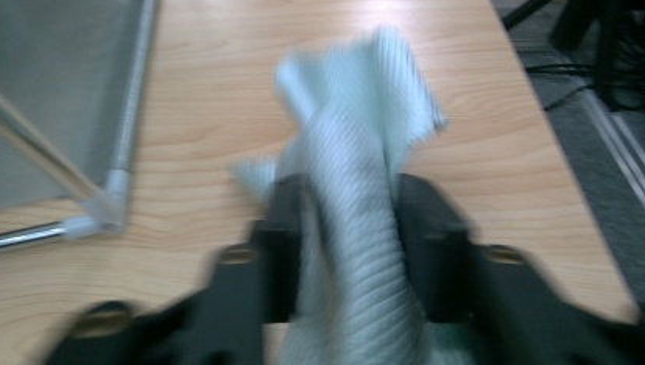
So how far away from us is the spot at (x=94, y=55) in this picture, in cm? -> around 27 centimeters
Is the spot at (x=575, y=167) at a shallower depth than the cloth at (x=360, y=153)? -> no
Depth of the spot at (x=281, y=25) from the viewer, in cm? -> around 28 centimeters
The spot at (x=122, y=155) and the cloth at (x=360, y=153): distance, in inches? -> around 7 inches
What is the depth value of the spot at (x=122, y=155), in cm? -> around 20 centimeters
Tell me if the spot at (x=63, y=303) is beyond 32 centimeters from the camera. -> no
